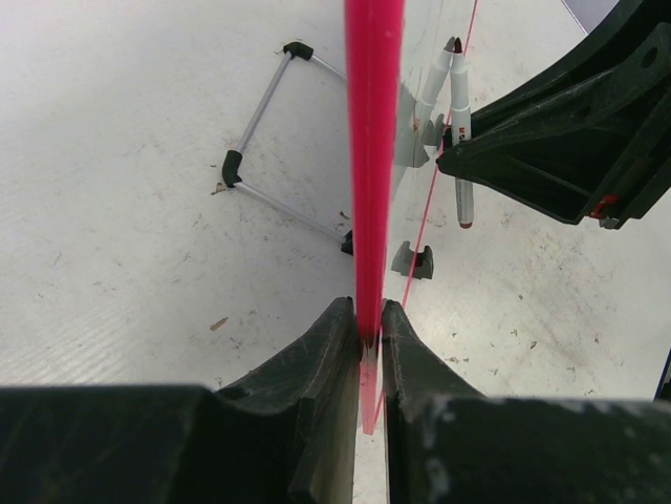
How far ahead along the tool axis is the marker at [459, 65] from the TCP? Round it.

5in.

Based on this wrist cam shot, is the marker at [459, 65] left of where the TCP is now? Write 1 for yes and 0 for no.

0

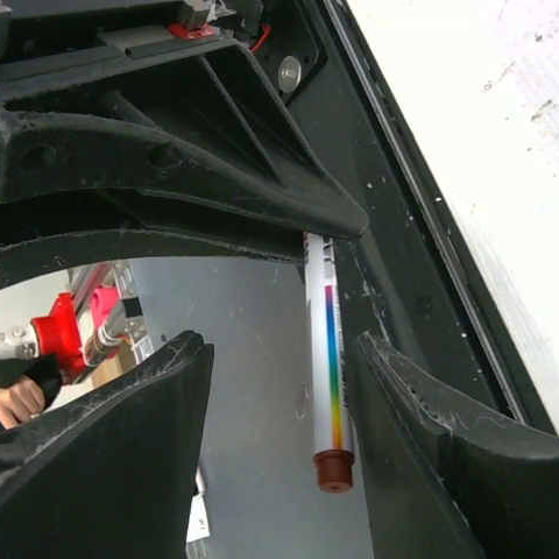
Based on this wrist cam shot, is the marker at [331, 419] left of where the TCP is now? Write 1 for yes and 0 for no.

0

